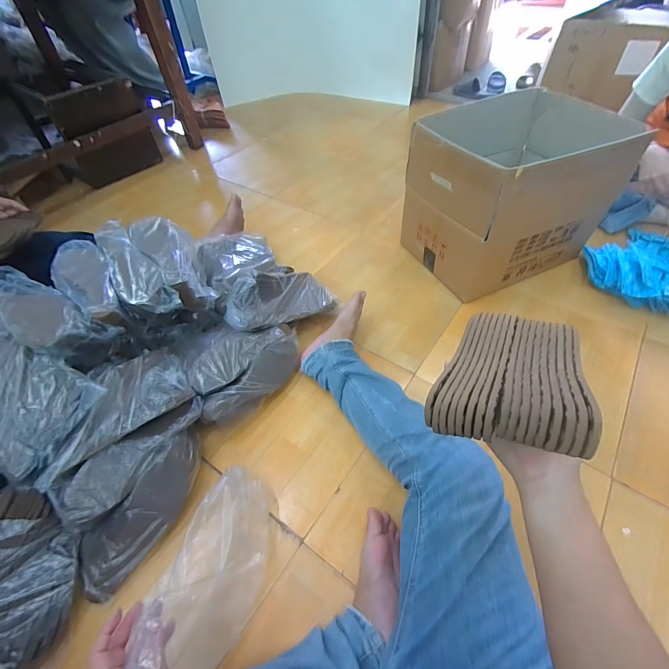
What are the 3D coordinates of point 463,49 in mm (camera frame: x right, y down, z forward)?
(733, -1611, 2004)

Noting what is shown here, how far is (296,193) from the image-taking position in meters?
1.311

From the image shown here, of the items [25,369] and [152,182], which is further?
[152,182]

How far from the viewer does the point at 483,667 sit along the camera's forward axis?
359mm

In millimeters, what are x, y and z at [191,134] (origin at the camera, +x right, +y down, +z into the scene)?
(-618, -863, 1544)

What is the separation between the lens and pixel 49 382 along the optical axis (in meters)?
0.563

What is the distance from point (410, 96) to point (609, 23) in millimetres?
836

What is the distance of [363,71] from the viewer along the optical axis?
1.894 m

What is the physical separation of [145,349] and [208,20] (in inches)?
68.86

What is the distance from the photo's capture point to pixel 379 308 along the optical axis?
2.978ft

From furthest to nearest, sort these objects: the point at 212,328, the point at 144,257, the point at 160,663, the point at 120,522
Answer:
1. the point at 212,328
2. the point at 144,257
3. the point at 120,522
4. the point at 160,663

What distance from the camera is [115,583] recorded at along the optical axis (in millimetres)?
540

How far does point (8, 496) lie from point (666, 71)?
1.829 m

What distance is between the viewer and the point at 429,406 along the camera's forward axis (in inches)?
10.47

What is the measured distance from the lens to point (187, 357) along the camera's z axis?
0.709 m

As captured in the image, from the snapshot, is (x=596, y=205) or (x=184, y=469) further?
(x=596, y=205)

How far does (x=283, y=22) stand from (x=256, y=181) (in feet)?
3.333

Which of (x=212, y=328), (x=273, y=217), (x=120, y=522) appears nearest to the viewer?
(x=120, y=522)

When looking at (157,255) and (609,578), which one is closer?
(609,578)

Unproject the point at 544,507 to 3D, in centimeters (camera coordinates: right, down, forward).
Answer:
(16.8, 13.9, 26.8)

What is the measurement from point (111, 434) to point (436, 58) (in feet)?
7.816

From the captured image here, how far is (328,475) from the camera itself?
64.6 centimetres

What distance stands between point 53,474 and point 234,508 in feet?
0.958
